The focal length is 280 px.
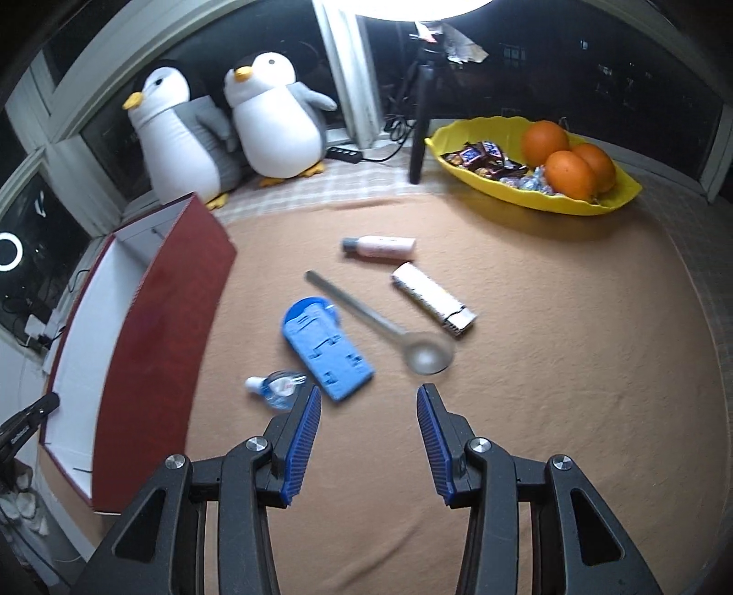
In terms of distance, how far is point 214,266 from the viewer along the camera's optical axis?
0.273 m

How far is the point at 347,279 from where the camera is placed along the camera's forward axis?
10.56 inches

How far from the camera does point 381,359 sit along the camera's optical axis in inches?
8.79

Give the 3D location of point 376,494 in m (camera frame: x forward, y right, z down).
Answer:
(0.173, 0.006, 0.125)

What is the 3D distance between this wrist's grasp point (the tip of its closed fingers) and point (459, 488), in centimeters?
7.0

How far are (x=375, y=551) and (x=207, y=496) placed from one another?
0.152 meters

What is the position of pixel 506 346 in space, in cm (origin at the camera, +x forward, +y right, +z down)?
(20.9, 11.2, 2.3)

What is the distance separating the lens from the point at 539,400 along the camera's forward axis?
0.182 metres

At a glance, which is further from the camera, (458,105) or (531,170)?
(458,105)

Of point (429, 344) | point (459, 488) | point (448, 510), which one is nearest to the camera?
point (459, 488)

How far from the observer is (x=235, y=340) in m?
0.256

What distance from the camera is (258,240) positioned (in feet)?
1.061

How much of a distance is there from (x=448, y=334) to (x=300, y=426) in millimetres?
163

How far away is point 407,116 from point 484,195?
0.496ft

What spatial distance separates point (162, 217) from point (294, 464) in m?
0.328

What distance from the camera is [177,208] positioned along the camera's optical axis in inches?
9.64

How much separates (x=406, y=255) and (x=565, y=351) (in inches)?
6.58

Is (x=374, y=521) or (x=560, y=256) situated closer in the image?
(x=374, y=521)

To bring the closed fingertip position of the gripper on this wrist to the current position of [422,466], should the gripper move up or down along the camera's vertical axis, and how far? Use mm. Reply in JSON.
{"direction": "down", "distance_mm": 69}

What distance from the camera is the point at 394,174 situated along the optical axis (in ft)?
1.130

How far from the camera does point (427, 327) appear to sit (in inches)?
9.03

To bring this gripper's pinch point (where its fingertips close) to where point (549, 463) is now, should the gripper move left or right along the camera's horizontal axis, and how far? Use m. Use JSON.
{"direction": "right", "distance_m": 0.054}

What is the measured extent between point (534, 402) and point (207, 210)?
358 mm

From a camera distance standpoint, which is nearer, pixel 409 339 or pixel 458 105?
pixel 409 339

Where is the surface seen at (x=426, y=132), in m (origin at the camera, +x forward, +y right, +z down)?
(0.285, 0.071, -0.224)

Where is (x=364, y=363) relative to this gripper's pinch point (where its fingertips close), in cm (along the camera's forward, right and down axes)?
(8.3, -0.3, -0.2)

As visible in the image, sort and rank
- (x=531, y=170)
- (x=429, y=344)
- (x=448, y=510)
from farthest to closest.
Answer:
(x=531, y=170) → (x=429, y=344) → (x=448, y=510)
